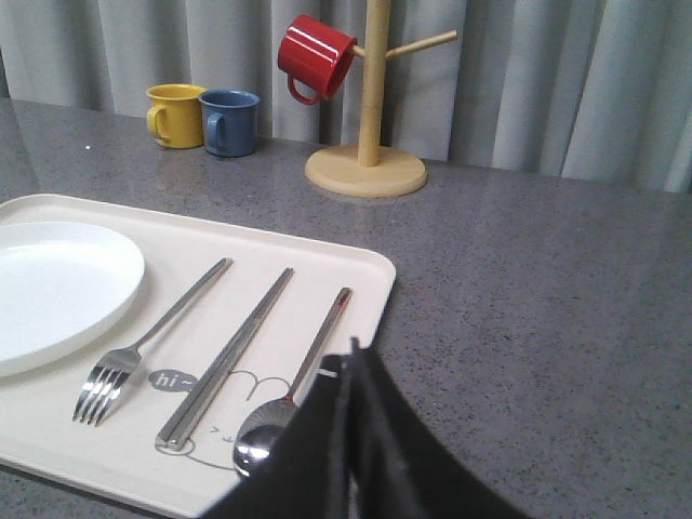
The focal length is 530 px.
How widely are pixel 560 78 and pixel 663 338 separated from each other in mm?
369

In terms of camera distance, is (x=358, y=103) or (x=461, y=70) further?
(x=358, y=103)

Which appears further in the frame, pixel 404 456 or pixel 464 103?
pixel 464 103

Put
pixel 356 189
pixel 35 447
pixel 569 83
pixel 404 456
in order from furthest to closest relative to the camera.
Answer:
pixel 569 83 > pixel 356 189 > pixel 35 447 > pixel 404 456

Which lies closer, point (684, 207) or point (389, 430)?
point (389, 430)

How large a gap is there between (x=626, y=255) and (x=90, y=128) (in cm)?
67.7

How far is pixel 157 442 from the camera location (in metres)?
0.290

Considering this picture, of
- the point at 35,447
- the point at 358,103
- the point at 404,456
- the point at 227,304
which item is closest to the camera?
the point at 404,456

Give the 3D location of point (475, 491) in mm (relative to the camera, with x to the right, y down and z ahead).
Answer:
(16, 30, 65)

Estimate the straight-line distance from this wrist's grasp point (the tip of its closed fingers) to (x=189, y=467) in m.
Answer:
0.201

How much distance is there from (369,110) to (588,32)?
26.5cm

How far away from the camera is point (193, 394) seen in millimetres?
320

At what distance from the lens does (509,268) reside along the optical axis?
471 mm

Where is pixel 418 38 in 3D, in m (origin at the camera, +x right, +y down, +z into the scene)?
(0.091, -0.247, 0.635)

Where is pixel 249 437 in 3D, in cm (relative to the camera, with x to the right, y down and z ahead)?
(-5.0, 10.3, 28.9)

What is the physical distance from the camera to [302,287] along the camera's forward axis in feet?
1.398

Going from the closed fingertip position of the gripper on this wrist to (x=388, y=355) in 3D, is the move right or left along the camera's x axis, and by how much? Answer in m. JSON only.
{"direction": "right", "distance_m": 0.029}

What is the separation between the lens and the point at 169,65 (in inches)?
30.78

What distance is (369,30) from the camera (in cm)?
57.1

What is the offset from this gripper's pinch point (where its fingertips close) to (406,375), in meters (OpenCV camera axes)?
(0.039, 0.052, 0.233)

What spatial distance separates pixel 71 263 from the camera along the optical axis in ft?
1.417

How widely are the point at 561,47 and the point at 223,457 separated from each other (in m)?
0.586

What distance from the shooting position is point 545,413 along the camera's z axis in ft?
1.073

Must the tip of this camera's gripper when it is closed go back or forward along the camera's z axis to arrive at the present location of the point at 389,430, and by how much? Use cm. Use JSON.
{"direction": "back", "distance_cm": 3.6}

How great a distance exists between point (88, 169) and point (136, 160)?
0.055 m

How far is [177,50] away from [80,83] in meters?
0.179

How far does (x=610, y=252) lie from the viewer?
0.506m
